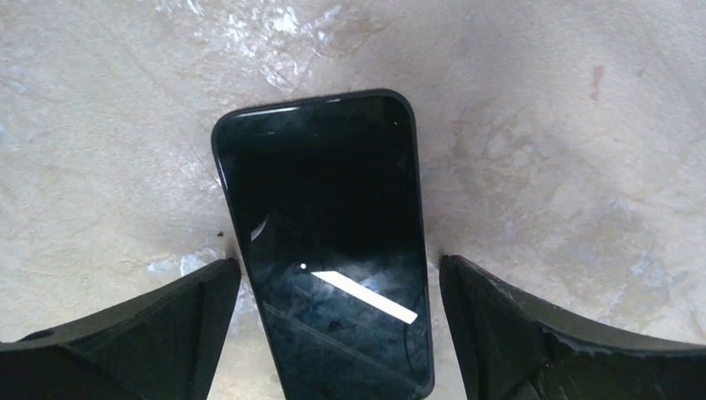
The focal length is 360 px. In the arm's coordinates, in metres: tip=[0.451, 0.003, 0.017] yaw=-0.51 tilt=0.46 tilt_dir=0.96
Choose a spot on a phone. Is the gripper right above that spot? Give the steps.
Phone: pixel (325, 225)
Where the gripper would land: (339, 263)
Offset right in the image ≈ -0.004 m
Offset up in the image ≈ 0.018 m
Image right, in the arm's axes = (cos(yaw), sin(yaw)) = (cos(-0.51), sin(-0.51)) = (0.873, -0.488)
Image up, in the arm's axes = (-sin(yaw), cos(yaw)) = (0.488, 0.873)
Move = offset right × image right + offset up × image up = -0.004 × (0.873, -0.488) + 0.018 × (0.488, 0.873) = (0.005, 0.018) m
Target = tip + move = (0.451, 0.003) + (0.005, 0.018) = (0.456, 0.021) m
Length of the move = √(0.005² + 0.018²) = 0.019 m
Lined up (within 0.02 m)? 0.019 < 0.02, so yes
